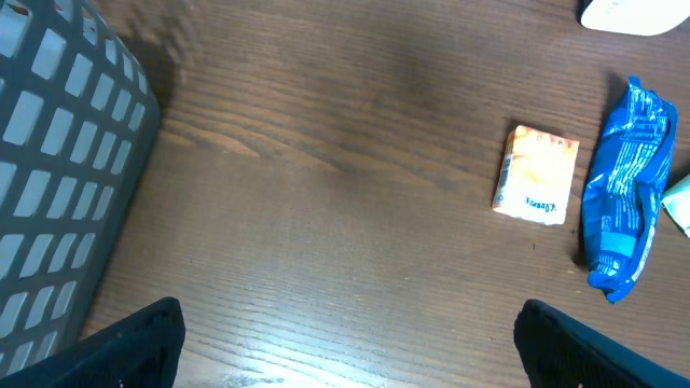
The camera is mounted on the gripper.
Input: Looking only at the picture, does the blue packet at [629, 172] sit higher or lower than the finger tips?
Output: higher
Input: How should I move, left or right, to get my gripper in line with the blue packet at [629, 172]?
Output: right
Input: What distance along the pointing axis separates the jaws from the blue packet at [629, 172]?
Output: 20.8 centimeters
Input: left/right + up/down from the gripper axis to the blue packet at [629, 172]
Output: right 24.3 centimeters / down 4.2 centimeters
